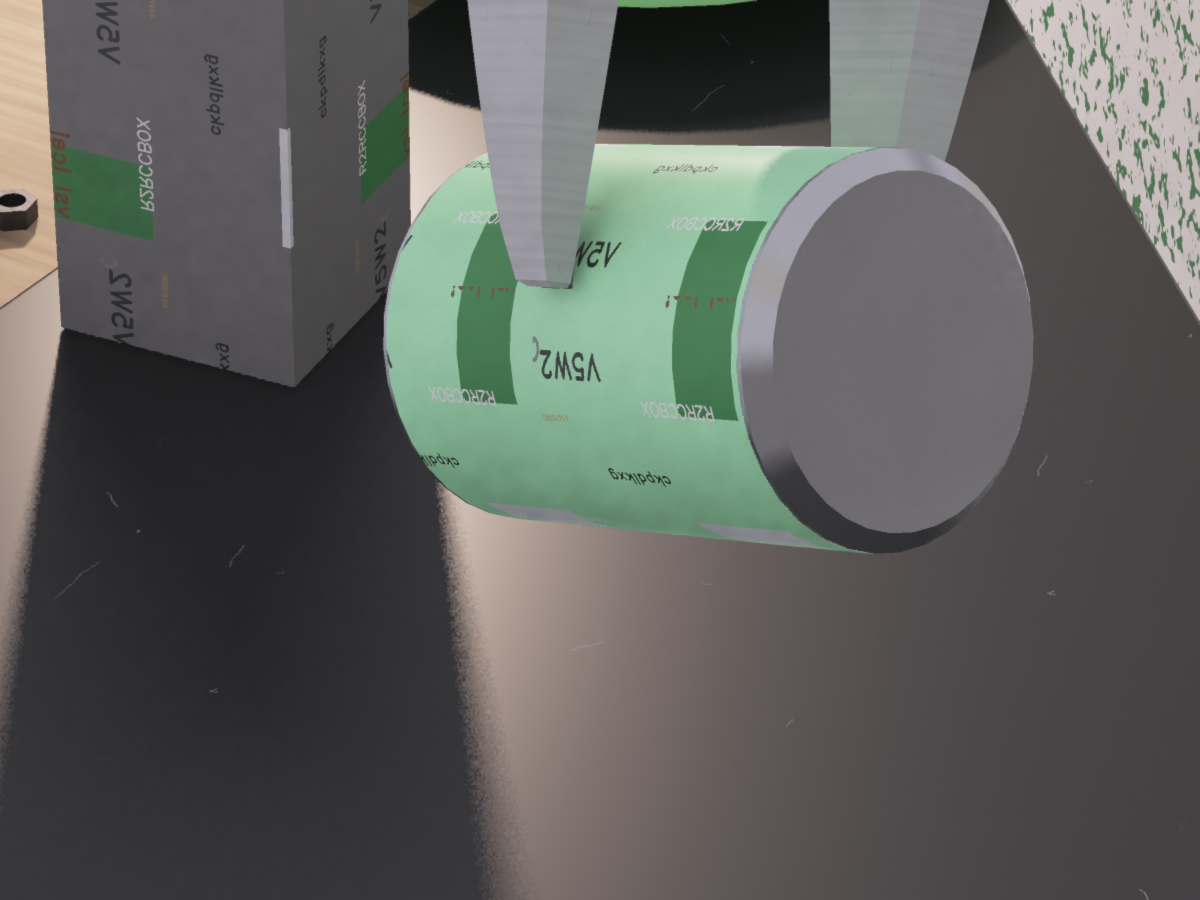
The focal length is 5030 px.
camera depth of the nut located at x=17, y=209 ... 1.5 m
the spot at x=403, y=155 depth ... 1.4 m
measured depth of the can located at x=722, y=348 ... 0.9 m
